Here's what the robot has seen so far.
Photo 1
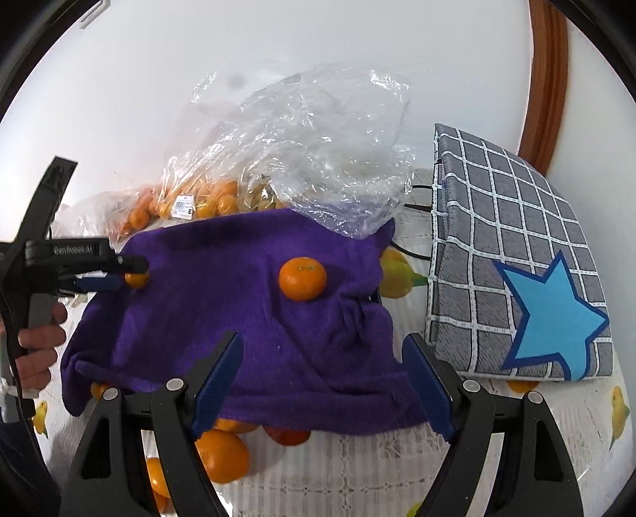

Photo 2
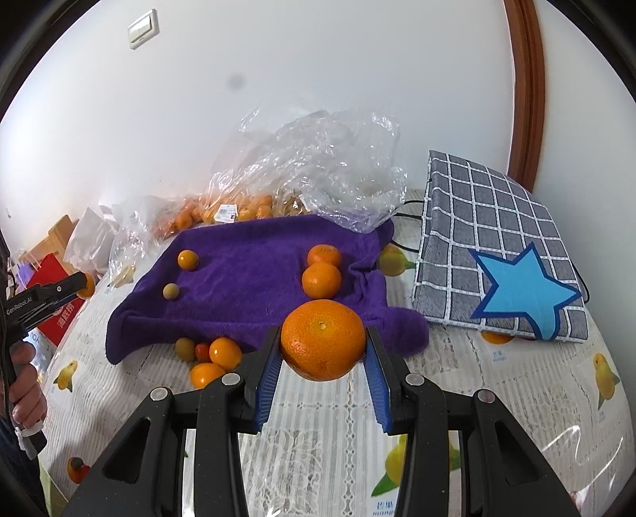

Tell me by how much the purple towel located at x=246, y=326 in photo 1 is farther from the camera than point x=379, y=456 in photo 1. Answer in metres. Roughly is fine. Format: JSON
{"result_m": 0.08}
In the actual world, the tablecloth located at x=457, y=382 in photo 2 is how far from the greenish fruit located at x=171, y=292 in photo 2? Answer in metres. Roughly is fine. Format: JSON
{"result_m": 0.36}
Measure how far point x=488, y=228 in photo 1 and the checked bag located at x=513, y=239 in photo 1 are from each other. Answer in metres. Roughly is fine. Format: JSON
{"result_m": 0.03}
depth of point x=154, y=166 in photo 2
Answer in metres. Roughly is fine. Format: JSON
{"result_m": 0.48}
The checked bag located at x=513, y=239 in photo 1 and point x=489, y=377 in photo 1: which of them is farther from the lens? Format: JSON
{"result": "checked bag located at x=513, y=239 in photo 1"}
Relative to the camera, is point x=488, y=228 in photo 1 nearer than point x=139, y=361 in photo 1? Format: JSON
{"result": false}
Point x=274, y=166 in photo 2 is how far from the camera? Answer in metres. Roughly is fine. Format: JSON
{"result_m": 0.44}
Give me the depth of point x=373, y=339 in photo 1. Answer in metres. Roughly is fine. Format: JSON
{"result_m": 0.16}
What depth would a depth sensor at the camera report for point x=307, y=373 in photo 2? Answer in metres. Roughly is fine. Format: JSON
{"result_m": 0.10}
